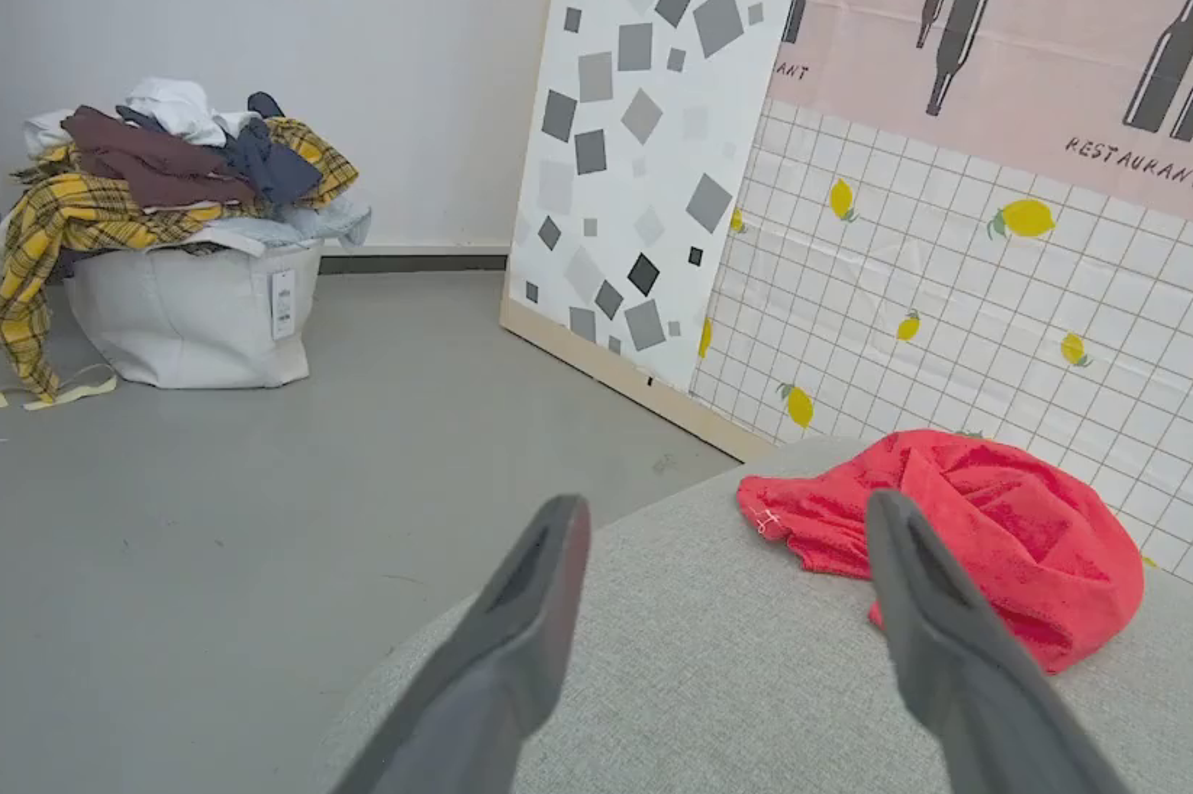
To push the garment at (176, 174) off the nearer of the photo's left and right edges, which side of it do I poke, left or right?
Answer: right
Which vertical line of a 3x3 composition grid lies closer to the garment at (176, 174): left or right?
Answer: left
